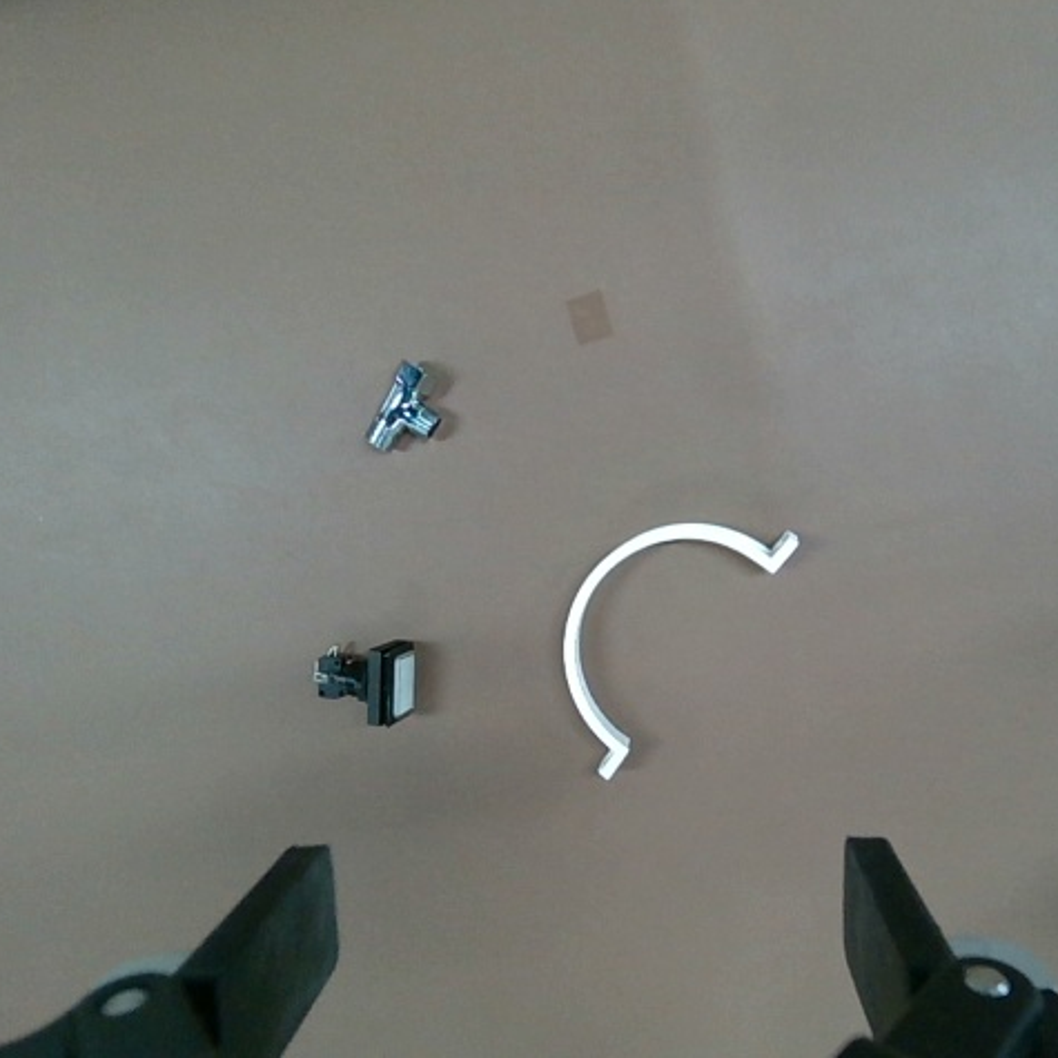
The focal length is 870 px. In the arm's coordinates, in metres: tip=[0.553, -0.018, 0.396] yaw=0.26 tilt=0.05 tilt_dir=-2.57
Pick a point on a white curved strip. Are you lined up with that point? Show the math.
White curved strip: at (678, 533)
Spot straight below the gripper: (660, 565)
Error right in the picture: about 0.012 m
Error up in the picture: about 0.022 m
Picture right, in the arm's axes = (cos(yaw), sin(yaw)) = (cos(0.26), sin(0.26)) = (0.966, 0.257)
Picture up, in the arm's axes = (-sin(yaw), cos(yaw)) = (-0.257, 0.966)
Move = error right * picture right + error up * picture up = 0.012 * (0.966, 0.257) + 0.022 * (-0.257, 0.966) = (0.006, 0.024) m
Goal = tip + move = (0.553, -0.018) + (0.006, 0.024) = (0.559, 0.006) m
Length of the move = sqrt(0.006^2 + 0.024^2) = 0.025 m
Lined up (within 0.02 m)? 0.025 >= 0.02, so no
